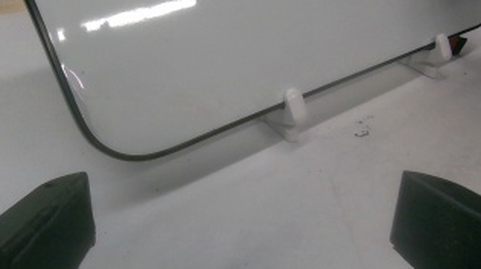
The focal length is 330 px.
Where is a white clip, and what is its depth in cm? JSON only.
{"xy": [285, 120], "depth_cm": 21.3}
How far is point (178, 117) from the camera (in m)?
0.176
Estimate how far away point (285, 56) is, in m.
0.204
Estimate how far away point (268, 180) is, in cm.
19.9
